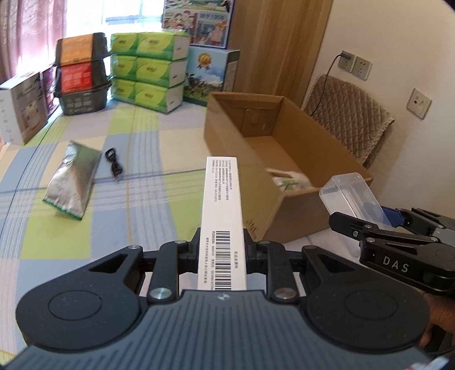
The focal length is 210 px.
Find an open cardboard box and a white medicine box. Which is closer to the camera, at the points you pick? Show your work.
Open cardboard box: at (284, 159), depth ≈ 54.0 cm
White medicine box: at (223, 216), depth ≈ 12.3 cm
Depths: 12.3 < 54.0
Answer: white medicine box
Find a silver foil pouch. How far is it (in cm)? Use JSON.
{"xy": [72, 182], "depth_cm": 31.5}
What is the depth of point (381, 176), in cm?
69.1
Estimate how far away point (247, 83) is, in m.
0.848
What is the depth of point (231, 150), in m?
0.370
